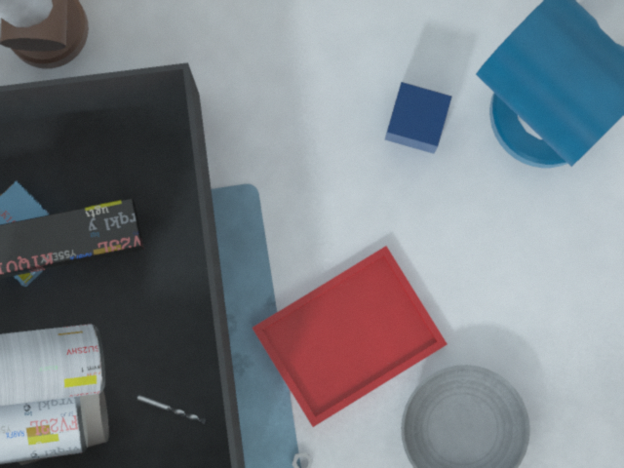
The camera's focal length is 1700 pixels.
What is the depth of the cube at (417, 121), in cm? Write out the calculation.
Physical size ≈ 6.5 cm
Edges: (410, 147), (426, 89)
Size in pixels = √((426 - 410)² + (147 - 89)²) = 60 px
Distance = focal length × physical size / size in pixels = 1700 × 6.5 / 60 = 184.2 cm
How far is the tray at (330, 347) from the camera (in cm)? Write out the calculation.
Physical size ≈ 16.1 cm
Edges: (283, 377), (416, 295)
Size in pixels = √((416 - 283)² + (377 - 295)²) = 156 px
Distance = focal length × physical size / size in pixels = 1700 × 16.1 / 156 = 175.4 cm
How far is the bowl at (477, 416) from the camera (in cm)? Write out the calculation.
Physical size ≈ 12.6 cm
Edges: (403, 416), (527, 416)
Size in pixels = 527 - 403 = 124 px
Distance = focal length × physical size / size in pixels = 1700 × 12.6 / 124 = 172.7 cm
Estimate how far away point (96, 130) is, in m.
1.77
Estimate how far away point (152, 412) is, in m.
1.74
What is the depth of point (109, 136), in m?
1.77
